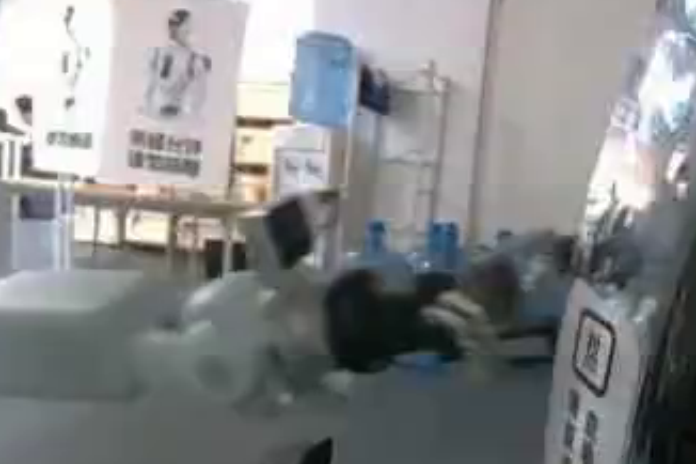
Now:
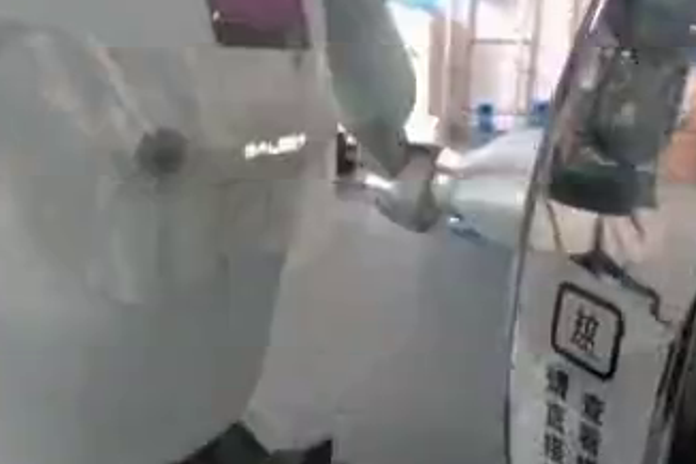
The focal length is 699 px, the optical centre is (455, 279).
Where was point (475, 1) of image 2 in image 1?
[380, 121]
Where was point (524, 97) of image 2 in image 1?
[425, 218]
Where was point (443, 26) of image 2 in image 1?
[346, 144]
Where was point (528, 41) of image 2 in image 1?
[431, 163]
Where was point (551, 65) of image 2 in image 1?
[456, 187]
